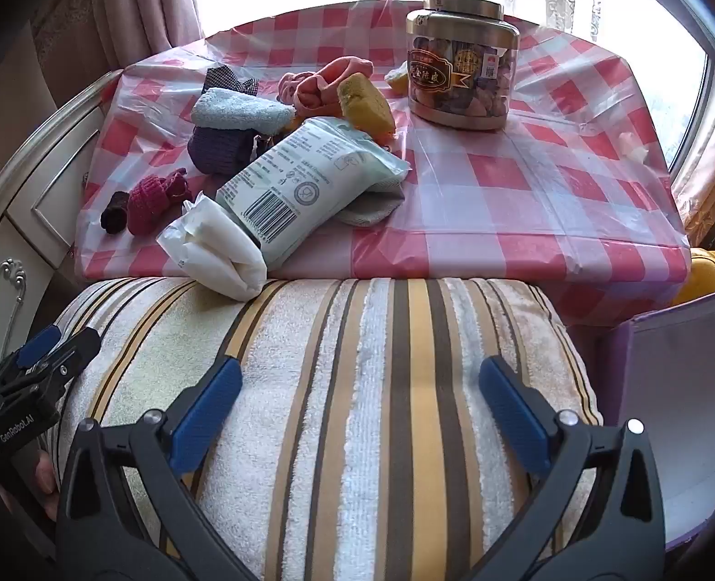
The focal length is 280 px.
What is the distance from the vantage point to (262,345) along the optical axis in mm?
123

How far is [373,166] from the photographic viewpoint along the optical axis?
181 millimetres

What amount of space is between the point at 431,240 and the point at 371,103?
0.438 feet

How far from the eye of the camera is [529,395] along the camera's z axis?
7.6 cm

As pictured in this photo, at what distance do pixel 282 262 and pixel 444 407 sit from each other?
0.456 feet

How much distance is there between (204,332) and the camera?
13.0cm

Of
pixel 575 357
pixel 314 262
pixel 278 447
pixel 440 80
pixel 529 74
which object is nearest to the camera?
pixel 278 447

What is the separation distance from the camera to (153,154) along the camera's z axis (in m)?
0.323

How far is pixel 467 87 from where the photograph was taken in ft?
0.745

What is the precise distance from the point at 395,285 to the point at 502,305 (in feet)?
0.196

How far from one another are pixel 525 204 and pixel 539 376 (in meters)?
0.171

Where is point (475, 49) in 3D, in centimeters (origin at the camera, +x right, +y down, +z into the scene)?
(12.0, -24.1, 18.5)

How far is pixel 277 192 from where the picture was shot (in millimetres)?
172

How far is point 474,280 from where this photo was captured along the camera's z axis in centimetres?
16.4

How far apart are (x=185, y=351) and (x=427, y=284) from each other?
0.440ft

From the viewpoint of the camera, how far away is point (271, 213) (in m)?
0.169

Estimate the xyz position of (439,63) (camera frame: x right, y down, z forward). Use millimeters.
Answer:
(86, -238, 216)

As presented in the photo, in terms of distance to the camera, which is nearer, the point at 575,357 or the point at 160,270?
the point at 575,357

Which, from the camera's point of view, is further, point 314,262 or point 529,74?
point 529,74

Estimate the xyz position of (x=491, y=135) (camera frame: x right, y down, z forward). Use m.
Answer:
(0.160, -0.183, 0.270)

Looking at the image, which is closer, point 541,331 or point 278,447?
point 278,447

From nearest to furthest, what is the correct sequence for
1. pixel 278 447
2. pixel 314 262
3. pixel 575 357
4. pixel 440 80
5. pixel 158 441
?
pixel 158 441 → pixel 278 447 → pixel 575 357 → pixel 314 262 → pixel 440 80

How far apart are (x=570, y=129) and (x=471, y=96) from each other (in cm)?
21.6
